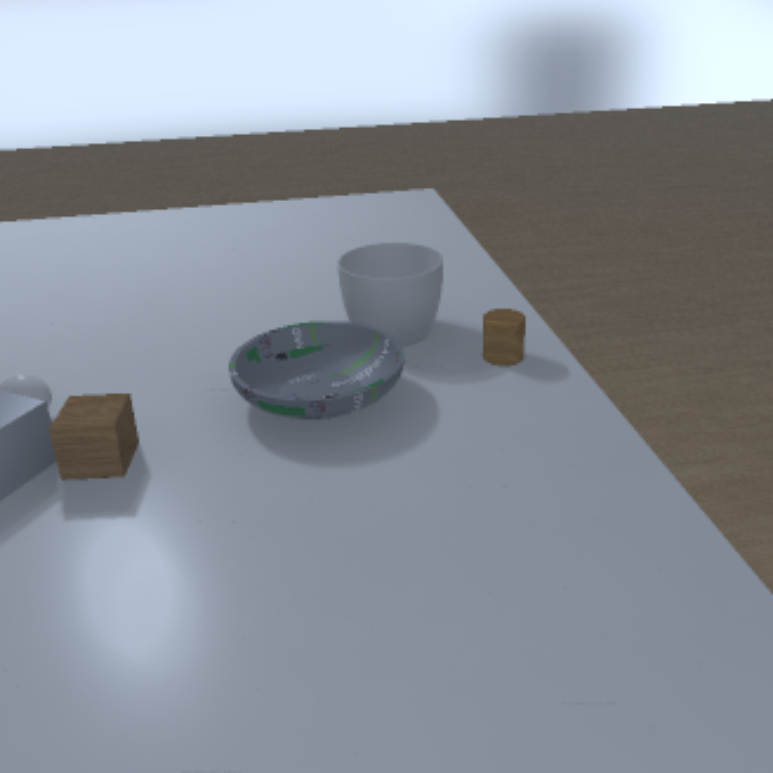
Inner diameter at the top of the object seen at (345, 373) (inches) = 4 inches
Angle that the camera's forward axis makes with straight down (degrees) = 61 degrees
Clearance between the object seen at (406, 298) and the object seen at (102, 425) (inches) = 7 inches
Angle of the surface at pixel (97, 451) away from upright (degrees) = 0 degrees
